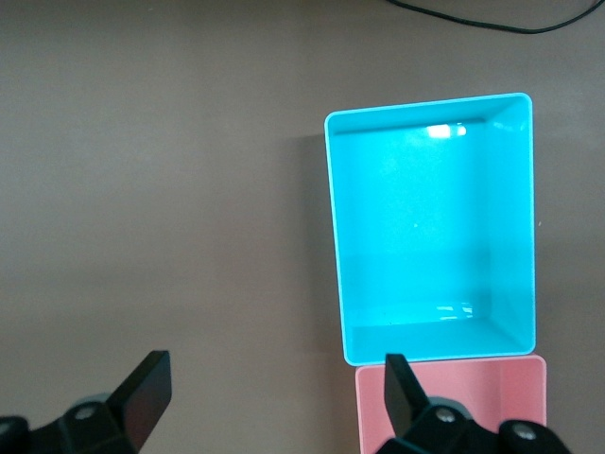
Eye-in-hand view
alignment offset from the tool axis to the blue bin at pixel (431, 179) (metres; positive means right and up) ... (+0.20, +0.09)
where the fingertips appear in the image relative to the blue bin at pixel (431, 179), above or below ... below
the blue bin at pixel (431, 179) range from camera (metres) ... 0.54
